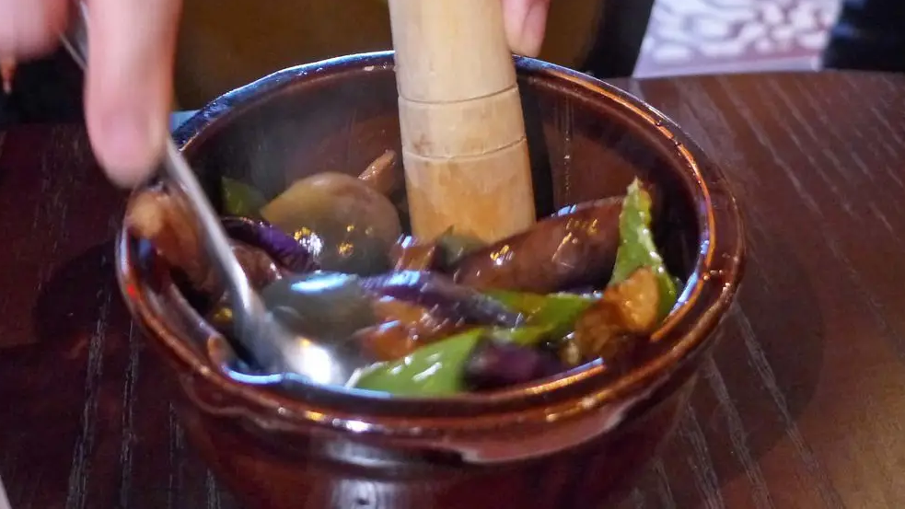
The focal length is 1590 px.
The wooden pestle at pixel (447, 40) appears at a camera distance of 48cm.
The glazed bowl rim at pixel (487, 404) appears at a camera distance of 37cm.
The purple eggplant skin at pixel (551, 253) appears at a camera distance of 46cm.
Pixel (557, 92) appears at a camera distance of 49cm.
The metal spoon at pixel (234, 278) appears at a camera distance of 43cm.
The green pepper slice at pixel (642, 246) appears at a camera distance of 44cm.
